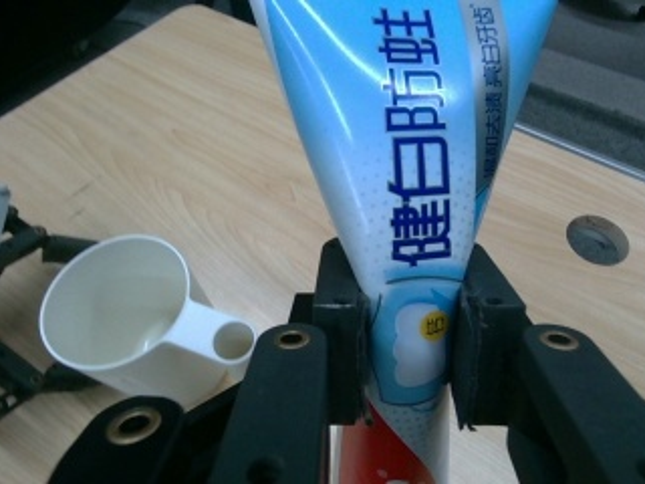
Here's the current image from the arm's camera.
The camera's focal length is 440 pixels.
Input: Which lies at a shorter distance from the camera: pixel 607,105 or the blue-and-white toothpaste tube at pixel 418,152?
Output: The blue-and-white toothpaste tube at pixel 418,152
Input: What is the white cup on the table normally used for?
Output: Holding drinks or water
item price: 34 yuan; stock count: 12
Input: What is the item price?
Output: 34 yuan
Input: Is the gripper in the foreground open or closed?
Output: The gripper is closed around the tube it is holding.
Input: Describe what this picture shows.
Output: A black gripper holds a blue, white and red toothpaste tube above a light wooden table, with a white cup in another black gripper on the left.
